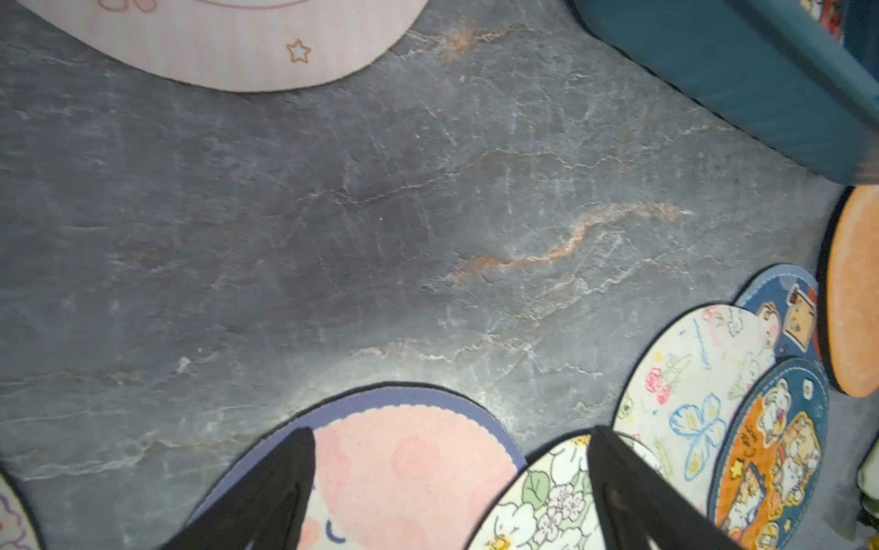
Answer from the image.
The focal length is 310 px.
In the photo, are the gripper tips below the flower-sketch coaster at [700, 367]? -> Yes.
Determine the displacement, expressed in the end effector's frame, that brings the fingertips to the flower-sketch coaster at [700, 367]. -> Shift 0.188m right, 0.072m down and 0.107m forward.
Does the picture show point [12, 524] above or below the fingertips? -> Point [12, 524] appears below the fingertips in the picture.
